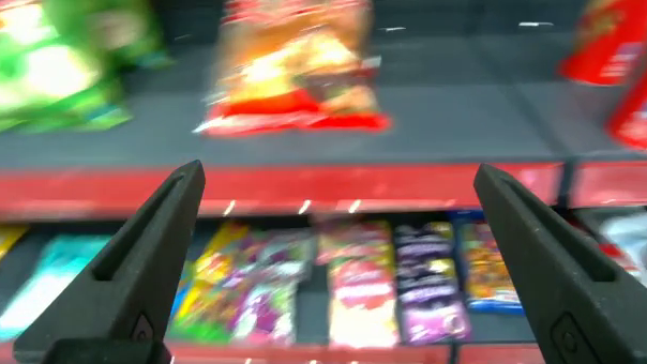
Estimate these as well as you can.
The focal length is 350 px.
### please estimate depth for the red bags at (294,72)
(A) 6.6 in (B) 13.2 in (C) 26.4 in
B

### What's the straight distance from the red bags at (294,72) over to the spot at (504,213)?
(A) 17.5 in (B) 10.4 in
B

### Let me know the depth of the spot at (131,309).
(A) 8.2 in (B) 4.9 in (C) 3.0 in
C

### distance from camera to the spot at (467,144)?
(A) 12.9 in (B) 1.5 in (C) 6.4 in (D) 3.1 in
A

